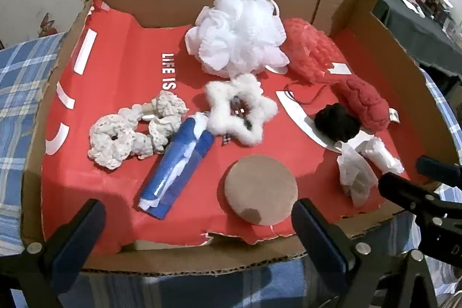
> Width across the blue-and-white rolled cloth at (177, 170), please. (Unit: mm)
25 millimetres
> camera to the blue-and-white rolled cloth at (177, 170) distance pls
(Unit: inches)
5.8 inches
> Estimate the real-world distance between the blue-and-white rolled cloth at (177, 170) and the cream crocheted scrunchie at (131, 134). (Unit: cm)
3.8 centimetres
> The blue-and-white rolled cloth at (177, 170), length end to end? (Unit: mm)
80 millimetres
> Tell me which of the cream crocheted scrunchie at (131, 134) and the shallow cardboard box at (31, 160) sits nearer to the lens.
the shallow cardboard box
